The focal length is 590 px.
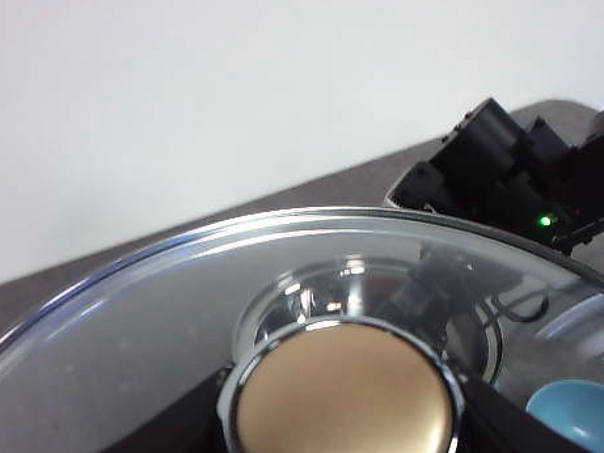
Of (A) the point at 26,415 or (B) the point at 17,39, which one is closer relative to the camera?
(A) the point at 26,415

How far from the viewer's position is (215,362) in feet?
0.649

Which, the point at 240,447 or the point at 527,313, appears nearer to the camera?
the point at 240,447

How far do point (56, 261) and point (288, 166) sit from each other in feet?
1.227

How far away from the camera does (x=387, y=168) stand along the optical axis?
102.6cm

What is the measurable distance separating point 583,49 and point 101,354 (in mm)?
1243

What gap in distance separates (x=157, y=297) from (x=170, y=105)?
67.8cm

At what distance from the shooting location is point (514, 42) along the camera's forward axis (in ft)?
3.565

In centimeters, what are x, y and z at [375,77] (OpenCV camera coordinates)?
(12.0, -24.2, 97.8)

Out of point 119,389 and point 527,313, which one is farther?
point 527,313

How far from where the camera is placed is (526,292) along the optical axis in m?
0.210

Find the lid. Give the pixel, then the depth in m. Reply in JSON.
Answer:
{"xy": [150, 339], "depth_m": 0.197}

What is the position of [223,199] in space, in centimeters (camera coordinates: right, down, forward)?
(-12.3, -4.2, 95.2)

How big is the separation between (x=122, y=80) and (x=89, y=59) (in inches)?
1.80

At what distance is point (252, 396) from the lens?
10.0cm

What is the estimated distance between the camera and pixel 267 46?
864 mm

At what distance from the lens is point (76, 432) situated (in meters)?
0.182

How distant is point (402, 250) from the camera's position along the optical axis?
0.212 m
